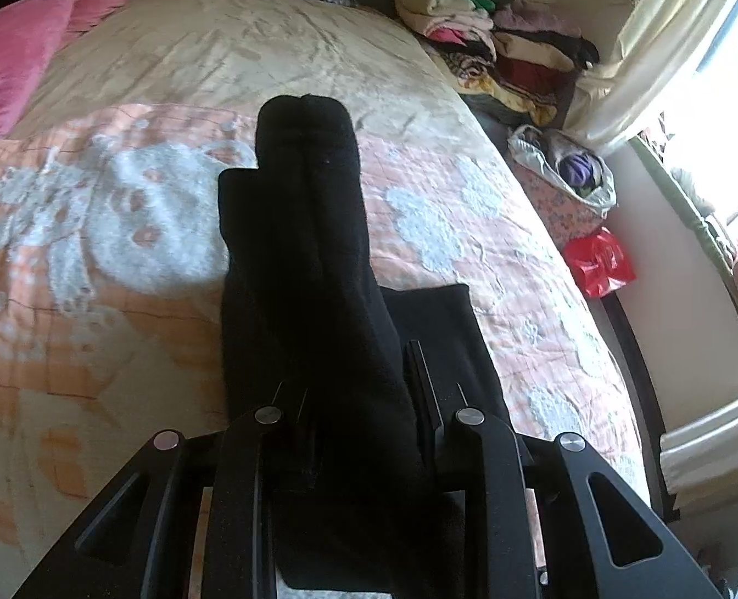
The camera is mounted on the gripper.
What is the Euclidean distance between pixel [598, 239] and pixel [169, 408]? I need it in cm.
I get 159.5 cm.
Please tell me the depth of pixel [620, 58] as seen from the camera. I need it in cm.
Roughly 102.1 cm.
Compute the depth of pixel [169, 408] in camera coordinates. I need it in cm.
About 20.6 cm.
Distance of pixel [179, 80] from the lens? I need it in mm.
The depth is 407 mm.
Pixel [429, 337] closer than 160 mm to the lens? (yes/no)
no
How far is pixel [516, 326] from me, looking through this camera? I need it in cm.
Looks like 38.8 cm.
